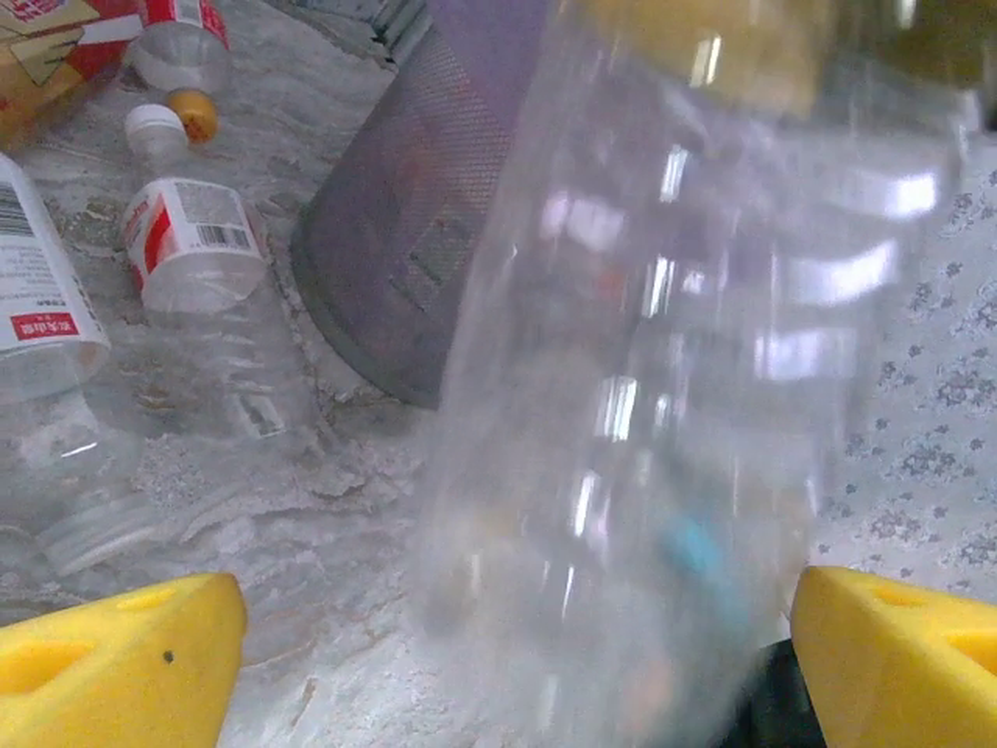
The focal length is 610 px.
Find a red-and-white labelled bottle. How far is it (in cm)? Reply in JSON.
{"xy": [187, 250], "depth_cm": 31.7}
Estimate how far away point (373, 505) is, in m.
0.399
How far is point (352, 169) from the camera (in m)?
0.402
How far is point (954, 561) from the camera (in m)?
0.631
